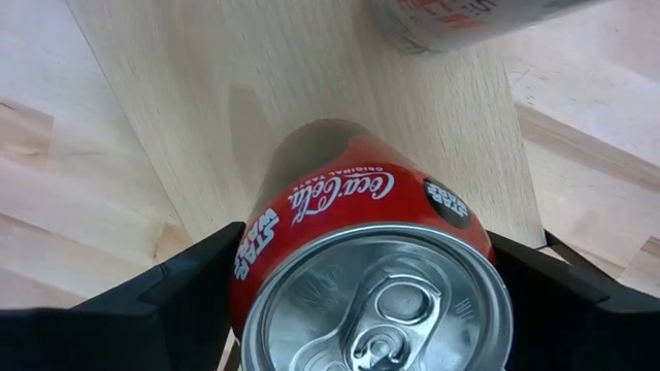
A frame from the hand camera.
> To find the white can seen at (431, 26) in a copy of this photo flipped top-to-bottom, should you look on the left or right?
right
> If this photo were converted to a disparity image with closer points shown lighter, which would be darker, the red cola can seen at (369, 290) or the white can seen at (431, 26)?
the white can
